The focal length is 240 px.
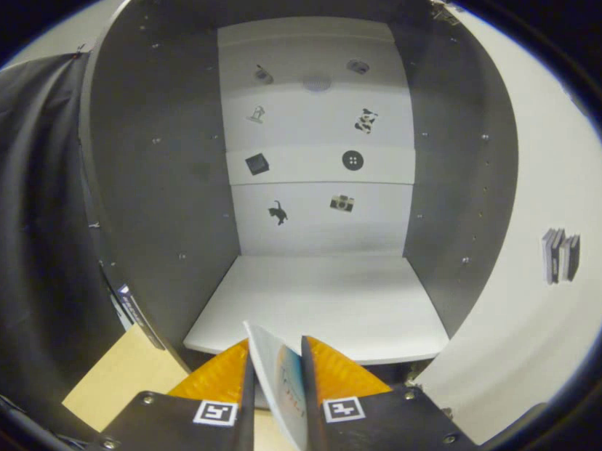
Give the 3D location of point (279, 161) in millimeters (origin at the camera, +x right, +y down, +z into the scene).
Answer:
(-37, -135, 422)

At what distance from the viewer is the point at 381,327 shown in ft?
0.86

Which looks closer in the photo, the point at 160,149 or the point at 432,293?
the point at 160,149

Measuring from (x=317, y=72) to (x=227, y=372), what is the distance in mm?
489

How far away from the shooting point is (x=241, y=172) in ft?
1.41

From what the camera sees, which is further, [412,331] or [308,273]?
[308,273]

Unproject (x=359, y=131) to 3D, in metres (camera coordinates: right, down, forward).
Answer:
(0.108, -0.196, 0.391)

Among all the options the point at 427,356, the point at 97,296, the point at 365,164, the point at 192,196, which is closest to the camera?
the point at 427,356

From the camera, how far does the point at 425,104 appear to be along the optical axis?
0.981 feet

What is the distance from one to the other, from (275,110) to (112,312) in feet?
3.17

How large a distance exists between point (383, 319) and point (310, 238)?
241mm

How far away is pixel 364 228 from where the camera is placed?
45.4cm

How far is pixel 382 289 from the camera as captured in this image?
34.2 centimetres

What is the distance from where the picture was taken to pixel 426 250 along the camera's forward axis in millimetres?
352

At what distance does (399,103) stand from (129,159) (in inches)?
16.99

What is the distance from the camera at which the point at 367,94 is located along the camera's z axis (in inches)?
14.25

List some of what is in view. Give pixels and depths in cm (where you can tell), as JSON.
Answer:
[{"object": "cabinet", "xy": [318, 194], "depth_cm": 44.0}, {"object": "thin flat card", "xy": [285, 387]}, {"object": "bare white bottom shelf", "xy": [318, 303], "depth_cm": 31.5}]

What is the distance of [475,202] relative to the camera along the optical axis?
0.707 ft
